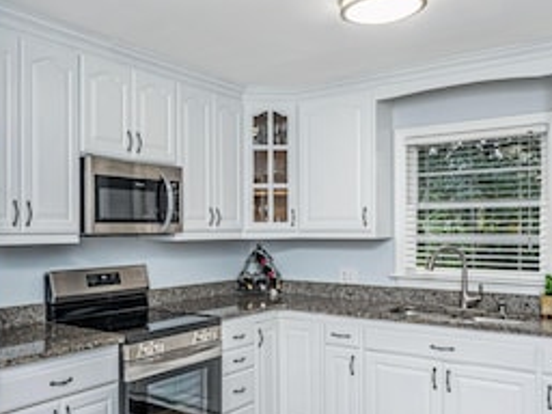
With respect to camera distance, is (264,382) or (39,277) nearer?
(39,277)

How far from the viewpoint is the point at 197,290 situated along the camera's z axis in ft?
13.6

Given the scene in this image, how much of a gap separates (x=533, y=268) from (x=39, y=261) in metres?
2.89

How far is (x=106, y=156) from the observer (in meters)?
3.09

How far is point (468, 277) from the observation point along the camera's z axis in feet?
13.1

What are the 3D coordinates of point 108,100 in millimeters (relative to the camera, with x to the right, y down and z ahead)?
(-913, -570, 3143)

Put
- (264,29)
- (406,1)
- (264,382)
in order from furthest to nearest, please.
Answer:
(264,382)
(264,29)
(406,1)

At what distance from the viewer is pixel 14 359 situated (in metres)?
2.15

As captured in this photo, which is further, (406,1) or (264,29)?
(264,29)

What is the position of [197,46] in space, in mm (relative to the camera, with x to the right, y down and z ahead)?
(-453, -873, 3289)

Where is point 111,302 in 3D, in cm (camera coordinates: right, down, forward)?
(-98, 56, 338)

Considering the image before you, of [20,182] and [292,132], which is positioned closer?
[20,182]

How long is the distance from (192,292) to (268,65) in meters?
1.59

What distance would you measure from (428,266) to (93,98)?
245 centimetres

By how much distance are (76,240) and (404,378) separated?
6.50ft

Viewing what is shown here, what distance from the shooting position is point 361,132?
4106 mm

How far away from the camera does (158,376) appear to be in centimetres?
285

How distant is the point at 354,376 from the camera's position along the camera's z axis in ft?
11.9

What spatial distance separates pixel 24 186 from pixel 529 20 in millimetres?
2509

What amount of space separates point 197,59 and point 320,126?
3.54ft

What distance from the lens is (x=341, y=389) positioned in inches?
145

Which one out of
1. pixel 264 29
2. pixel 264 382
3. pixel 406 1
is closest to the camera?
pixel 406 1

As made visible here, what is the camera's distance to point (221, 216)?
397 centimetres
